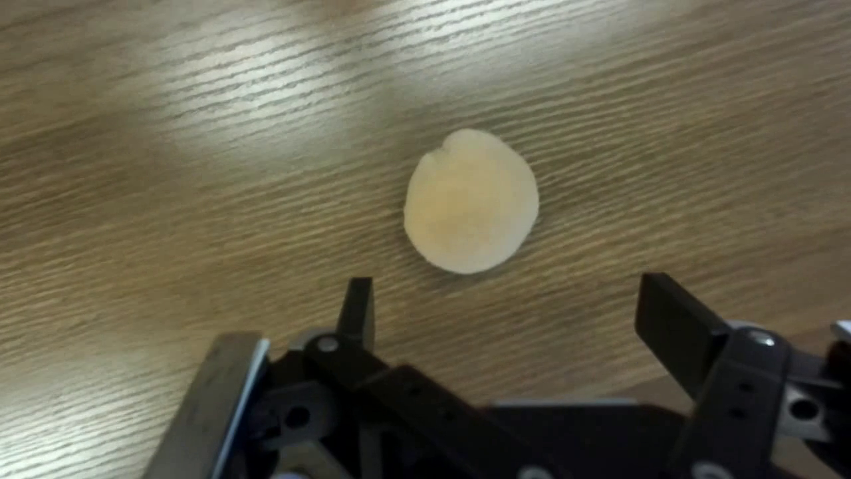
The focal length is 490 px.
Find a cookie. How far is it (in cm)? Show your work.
Position in the image: (470, 203)
Edge pixels: (424, 259), (513, 149)
Span in the image = √((513 − 424)² + (259 − 149)²) = 141 px
Physical span ≈ 5.9 cm
Distance from the camera = focal length × physical span / span in the image = 490 × 5.9 / 141 = 20.5 cm
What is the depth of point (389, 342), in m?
0.21
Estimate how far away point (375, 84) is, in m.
0.20
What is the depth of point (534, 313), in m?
0.21
